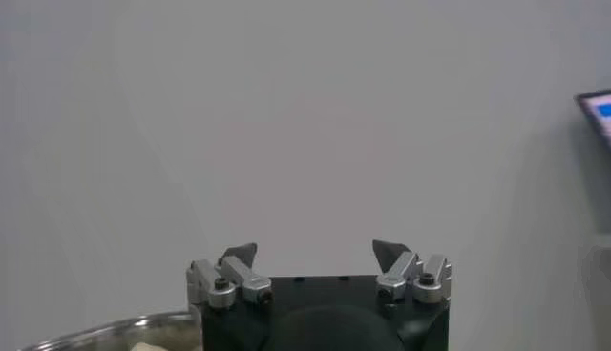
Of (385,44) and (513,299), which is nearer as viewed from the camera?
(513,299)

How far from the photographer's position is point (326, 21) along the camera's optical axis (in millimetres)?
637

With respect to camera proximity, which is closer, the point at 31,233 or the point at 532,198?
the point at 532,198

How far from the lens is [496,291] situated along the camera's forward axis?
0.56m

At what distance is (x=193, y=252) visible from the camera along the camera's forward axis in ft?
2.07

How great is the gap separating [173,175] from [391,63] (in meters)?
0.50

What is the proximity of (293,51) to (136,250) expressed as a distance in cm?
52.7

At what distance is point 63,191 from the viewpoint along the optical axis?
2.240ft

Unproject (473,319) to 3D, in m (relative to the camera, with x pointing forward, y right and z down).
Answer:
(0.557, 0.295, 0.246)

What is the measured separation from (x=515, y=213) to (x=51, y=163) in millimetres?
958

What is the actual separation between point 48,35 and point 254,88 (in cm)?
52.2

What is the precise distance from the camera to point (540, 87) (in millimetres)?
576

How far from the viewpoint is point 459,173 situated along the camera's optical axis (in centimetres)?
58.5

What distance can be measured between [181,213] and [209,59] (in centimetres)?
33.2

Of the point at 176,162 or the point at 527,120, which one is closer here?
the point at 527,120

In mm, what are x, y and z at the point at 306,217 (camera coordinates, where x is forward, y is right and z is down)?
(626, -1, 73)

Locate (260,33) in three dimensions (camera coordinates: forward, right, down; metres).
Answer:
(0.657, -0.100, -0.309)

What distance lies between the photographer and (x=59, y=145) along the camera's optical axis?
0.69 meters

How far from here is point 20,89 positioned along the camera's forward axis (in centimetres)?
72.5

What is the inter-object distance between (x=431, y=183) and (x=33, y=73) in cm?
91.6

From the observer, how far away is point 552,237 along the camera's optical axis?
55.0 cm
